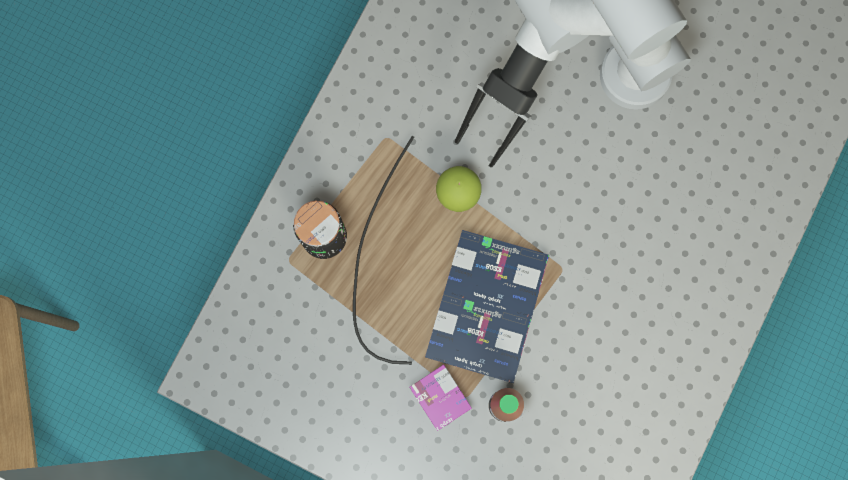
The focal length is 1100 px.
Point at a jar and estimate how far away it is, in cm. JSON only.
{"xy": [320, 229], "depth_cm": 181.7}
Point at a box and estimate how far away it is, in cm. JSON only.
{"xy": [440, 397], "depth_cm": 187.5}
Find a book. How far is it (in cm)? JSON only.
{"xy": [487, 306], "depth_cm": 191.8}
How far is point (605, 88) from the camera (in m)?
1.98
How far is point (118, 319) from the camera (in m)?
2.84
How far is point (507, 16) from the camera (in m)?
2.02
